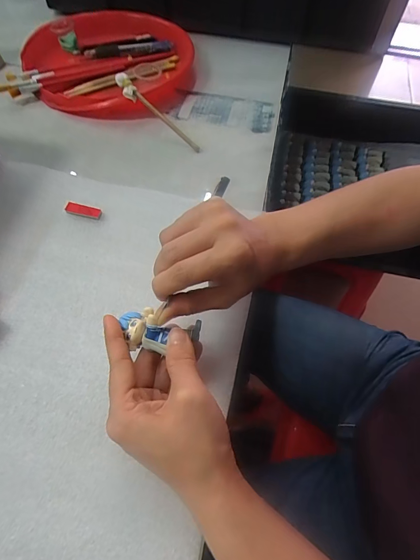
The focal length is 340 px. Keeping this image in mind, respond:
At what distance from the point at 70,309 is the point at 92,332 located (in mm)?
32

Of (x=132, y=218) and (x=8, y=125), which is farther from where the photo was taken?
(x=8, y=125)

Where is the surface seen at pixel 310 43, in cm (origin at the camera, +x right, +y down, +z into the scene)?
(18.9, -44.5, 63.1)

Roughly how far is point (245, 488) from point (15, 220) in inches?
13.15

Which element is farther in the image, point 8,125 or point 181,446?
point 8,125

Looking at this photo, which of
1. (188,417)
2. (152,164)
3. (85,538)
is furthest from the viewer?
(152,164)

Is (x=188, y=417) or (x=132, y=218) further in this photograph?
(x=132, y=218)

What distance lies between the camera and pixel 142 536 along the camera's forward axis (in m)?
0.22

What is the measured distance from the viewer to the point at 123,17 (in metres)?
0.58

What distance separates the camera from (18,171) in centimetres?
39.1

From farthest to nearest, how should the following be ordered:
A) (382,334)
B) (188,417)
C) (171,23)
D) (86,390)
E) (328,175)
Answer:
(328,175) → (171,23) → (382,334) → (86,390) → (188,417)

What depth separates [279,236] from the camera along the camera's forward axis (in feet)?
0.88

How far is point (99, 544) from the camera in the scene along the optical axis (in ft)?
0.70

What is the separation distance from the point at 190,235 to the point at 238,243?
0.110ft

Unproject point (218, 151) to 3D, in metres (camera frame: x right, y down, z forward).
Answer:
(0.010, -0.165, 0.429)

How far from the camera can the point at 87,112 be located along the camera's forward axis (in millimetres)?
472

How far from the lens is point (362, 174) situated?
78.8cm

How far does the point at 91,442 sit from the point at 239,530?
0.395 ft

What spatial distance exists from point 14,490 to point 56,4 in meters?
0.77

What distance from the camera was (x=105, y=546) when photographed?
213mm

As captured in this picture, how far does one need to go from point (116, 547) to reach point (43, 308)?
0.19 metres

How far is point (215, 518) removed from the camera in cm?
18.6

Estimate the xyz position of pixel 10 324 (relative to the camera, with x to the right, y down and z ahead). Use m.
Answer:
(-0.174, 0.038, 0.293)
